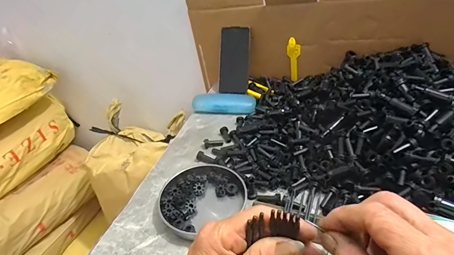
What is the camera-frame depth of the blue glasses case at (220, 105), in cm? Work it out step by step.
Opposite edges: (192, 102), (256, 104)
Actual span across the view ≈ 15.0 cm
Apparent span = √((256 − 192)² + (104 − 102)²) = 64 px
Focal length ≈ 310 px
Distance from the camera = focal length × actual span / apparent span = 310 × 15.0 / 64 = 72.7 cm
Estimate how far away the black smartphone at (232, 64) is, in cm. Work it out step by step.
Opposite edges: (236, 26), (232, 93)
Actual span across the view ≈ 17.0 cm
Apparent span = √((236 − 232)² + (93 − 26)²) = 67 px
Distance from the camera = focal length × actual span / apparent span = 310 × 17.0 / 67 = 78.7 cm
